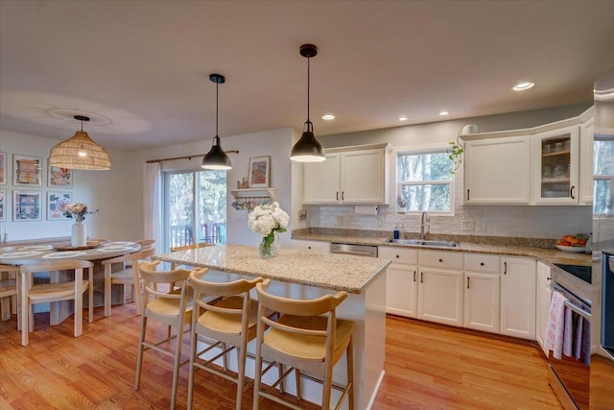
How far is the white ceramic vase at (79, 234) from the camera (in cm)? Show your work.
Opposite edges: (78, 222), (78, 247)
True size ~ 32.6 cm
Size in the image = 247 - 222 = 25 px
Focal length ~ 270 px
Depth = focal length * true size / size in the image = 270 * 32.6 / 25 = 352.1 cm
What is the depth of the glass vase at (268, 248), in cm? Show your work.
Opposite edges: (267, 236), (267, 258)
True size ~ 18.0 cm
Size in the image = 258 - 236 = 22 px
Depth = focal length * true size / size in the image = 270 * 18.0 / 22 = 220.9 cm
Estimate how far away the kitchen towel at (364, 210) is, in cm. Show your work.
Opposite edges: (354, 210), (378, 210)
True size ~ 33.5 cm
Size in the image = 378 - 354 = 24 px
Depth = focal length * true size / size in the image = 270 * 33.5 / 24 = 376.9 cm
